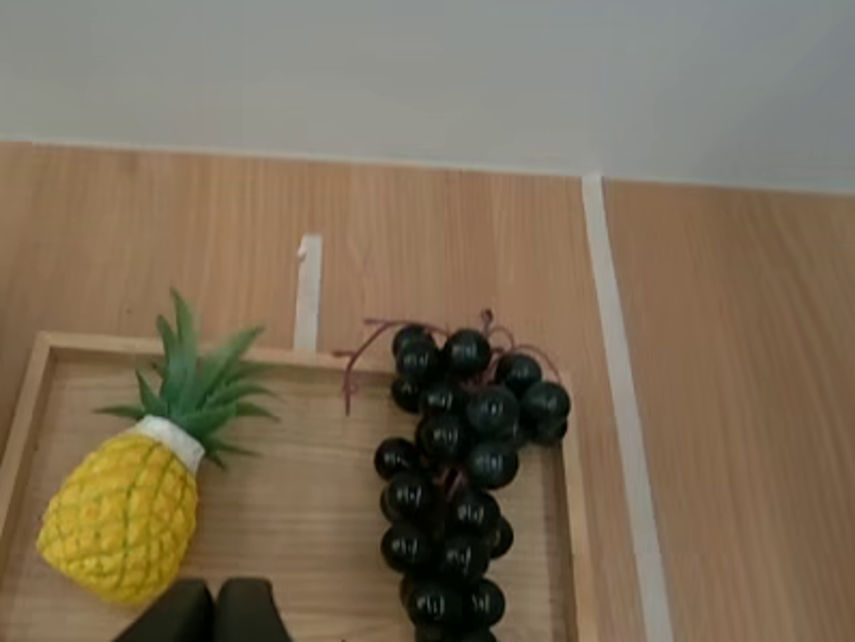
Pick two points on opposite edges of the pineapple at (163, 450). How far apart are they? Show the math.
True span: about 12.3 cm
Edges: (82, 586), (232, 338)
Span in pixels = sqrt((232 - 82)^2 + (586 - 338)^2) = 290 px
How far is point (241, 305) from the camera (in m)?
0.45
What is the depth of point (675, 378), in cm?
43.2
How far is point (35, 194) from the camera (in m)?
0.48
